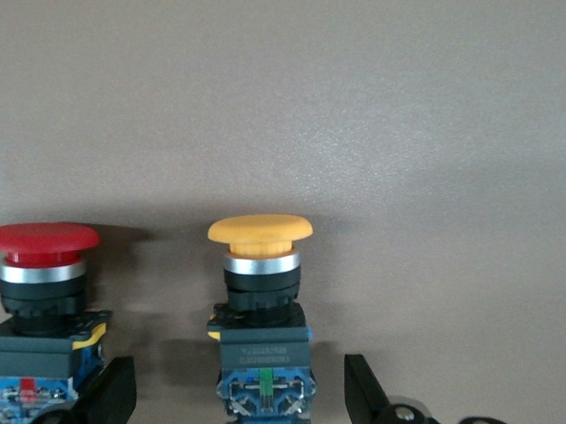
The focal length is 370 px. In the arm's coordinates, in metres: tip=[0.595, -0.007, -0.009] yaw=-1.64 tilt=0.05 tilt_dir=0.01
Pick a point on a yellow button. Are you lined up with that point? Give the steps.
Yellow button: pixel (260, 314)
Going straight down, the gripper lands at: (239, 363)
Offset right in the image ≈ 0.009 m
Offset up in the image ≈ 0.030 m
Image right, in the arm's axes = (cos(yaw), sin(yaw)) = (cos(-1.64), sin(-1.64)) = (-0.069, -0.998)
Image up, in the arm's axes = (-sin(yaw), cos(yaw)) = (0.998, -0.069)
Move = offset right · image right + offset up · image up = 0.009 · (-0.069, -0.998) + 0.030 · (0.998, -0.069) = (0.029, -0.011) m
Goal = tip + move = (0.595, -0.007) + (0.029, -0.011) = (0.624, -0.018) m
Length of the move = √(0.029² + (-0.011)²) = 0.031 m
Lined up (within 0.02 m)? 0.031 ≥ 0.02, so no
